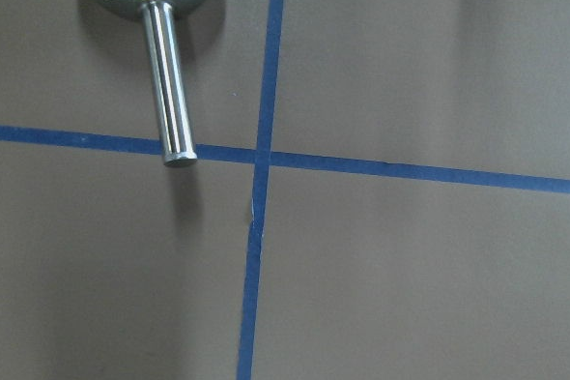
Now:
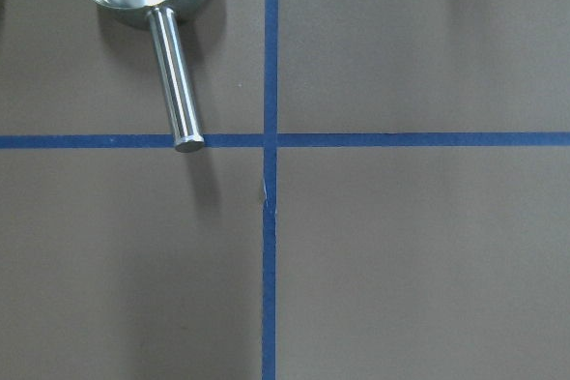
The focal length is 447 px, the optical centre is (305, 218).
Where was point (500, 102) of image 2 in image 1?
[499, 142]
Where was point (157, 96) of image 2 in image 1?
[140, 95]
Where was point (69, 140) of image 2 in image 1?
[32, 134]
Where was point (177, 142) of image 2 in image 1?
[167, 158]
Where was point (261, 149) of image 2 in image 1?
[252, 166]
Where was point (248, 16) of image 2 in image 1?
[249, 20]
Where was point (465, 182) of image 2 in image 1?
[457, 219]
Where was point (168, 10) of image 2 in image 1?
[166, 5]
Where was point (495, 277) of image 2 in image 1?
[477, 317]
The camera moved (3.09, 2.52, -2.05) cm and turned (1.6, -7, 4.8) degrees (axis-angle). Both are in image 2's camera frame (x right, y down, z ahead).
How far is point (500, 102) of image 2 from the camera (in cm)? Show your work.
Match in image 1: (499, 142)
Lens distortion: small
With the camera's turn undone = (499, 142) rotated by (-1.6, 7, -4.8) degrees = (559, 131)
Disparity in x = 559 - 500 = 59 px
Pixels from centre = 559 - 305 = 254 px
Depth = (focal length * move right - pixels from centre * move ahead) / disparity = (447 * 3.09 - 254 * (-2.05)) / 59 = (1381.23 - (-520.7)) / 59 = 1901.93 / 59 = 32.2 cm
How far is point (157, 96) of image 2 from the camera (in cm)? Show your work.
Match in image 1: (140, 95)
Lens distortion: small
With the camera's turn undone = (140, 95) rotated by (-1.6, 7, -4.8) degrees = (192, 124)
Disparity in x = 192 - 157 = 35 px
Pixels from centre = 192 - 305 = -113 px
Depth = (focal length * move right - pixels from centre * move ahead) / disparity = (447 * 3.09 - (-113) * (-2.05)) / 35 = (1381.23 - 231.65) / 35 = 1149.58 / 35 = 32.8 cm
